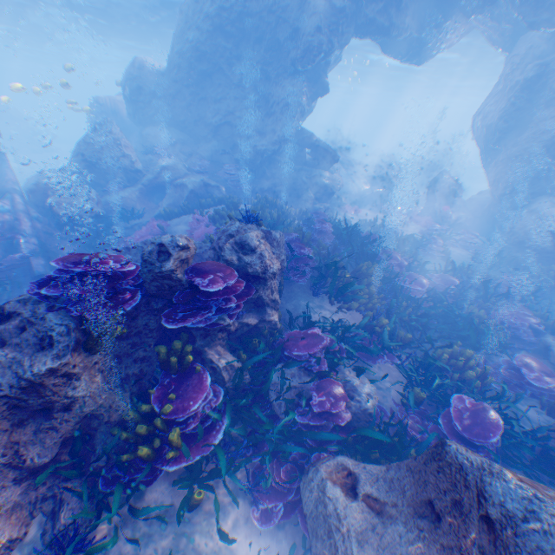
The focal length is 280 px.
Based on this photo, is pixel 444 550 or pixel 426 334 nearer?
pixel 444 550

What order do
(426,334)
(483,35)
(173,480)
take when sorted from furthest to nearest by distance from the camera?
1. (483,35)
2. (426,334)
3. (173,480)

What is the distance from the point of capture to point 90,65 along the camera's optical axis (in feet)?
162

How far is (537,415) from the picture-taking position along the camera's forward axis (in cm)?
646

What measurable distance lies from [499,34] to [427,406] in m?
19.3

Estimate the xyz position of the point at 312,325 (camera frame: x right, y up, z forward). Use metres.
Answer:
(0.86, -1.18, 6.80)

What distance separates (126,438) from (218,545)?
205cm

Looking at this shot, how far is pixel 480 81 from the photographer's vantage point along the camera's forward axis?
36.8 m

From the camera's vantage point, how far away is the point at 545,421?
6348mm

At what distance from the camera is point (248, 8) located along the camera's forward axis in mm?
13883

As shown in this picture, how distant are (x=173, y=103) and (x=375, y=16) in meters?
11.9

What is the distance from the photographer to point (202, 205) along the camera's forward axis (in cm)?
1320

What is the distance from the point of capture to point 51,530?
3.45m

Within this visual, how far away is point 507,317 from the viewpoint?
902 centimetres

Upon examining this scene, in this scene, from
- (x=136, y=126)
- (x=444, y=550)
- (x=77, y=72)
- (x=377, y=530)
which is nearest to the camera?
(x=444, y=550)

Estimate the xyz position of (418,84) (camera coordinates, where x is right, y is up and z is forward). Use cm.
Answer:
(2134, 2922, 4203)

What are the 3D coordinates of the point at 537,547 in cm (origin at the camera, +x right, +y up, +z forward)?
(246, -256, 263)

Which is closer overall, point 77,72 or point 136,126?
point 136,126

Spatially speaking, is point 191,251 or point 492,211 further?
point 492,211

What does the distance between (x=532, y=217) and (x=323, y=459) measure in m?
15.7

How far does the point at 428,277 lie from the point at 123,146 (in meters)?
16.2

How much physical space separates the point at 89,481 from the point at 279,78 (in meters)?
18.1

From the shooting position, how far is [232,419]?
17.3ft
